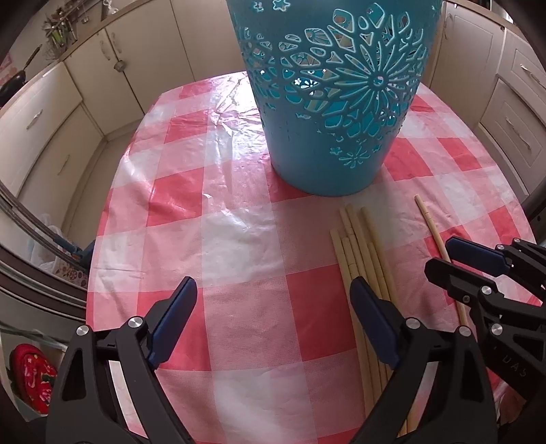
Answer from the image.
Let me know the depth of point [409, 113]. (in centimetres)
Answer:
20.9
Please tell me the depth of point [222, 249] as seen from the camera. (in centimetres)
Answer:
14.3
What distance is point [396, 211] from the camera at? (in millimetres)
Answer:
144
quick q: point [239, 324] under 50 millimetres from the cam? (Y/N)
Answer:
N
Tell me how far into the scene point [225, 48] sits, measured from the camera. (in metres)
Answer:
0.736
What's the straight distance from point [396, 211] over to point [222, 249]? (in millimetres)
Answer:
135
